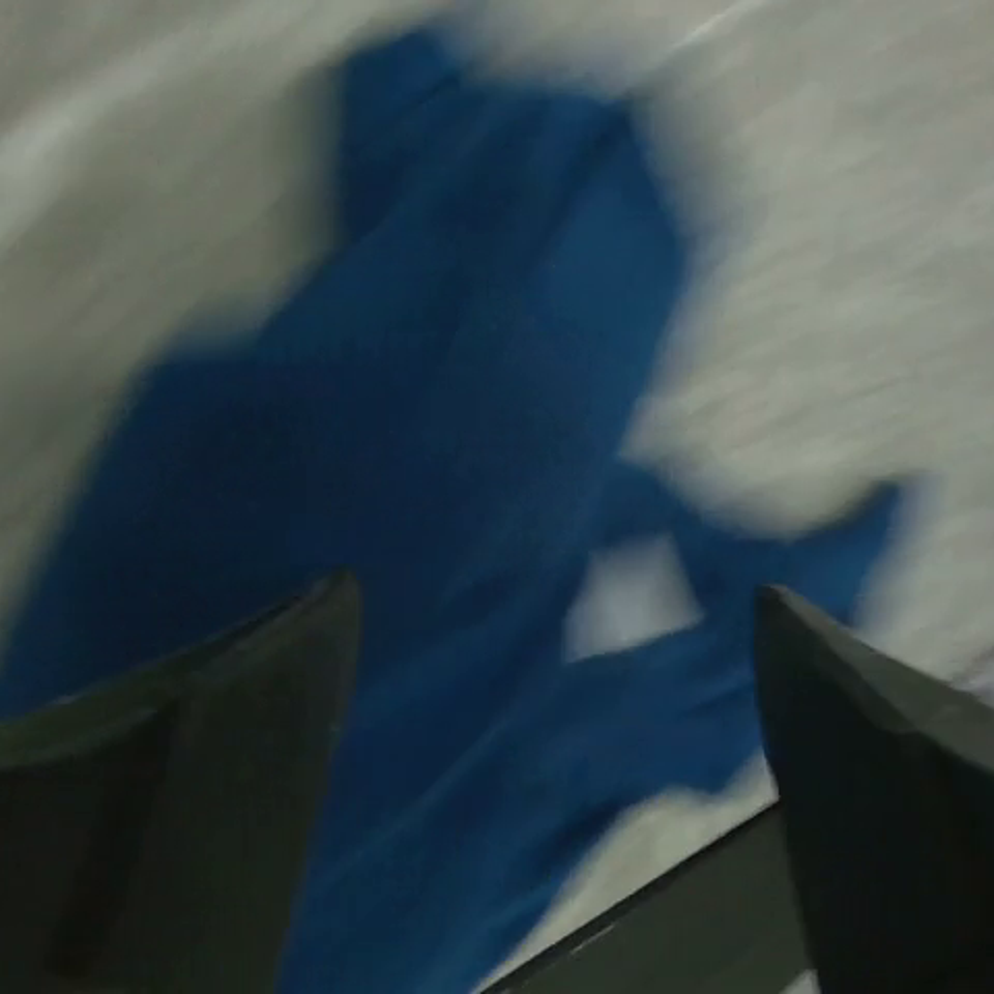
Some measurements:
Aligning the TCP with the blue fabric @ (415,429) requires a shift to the left.
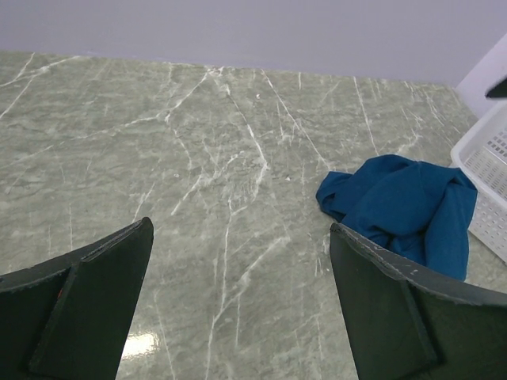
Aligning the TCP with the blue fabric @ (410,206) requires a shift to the right.
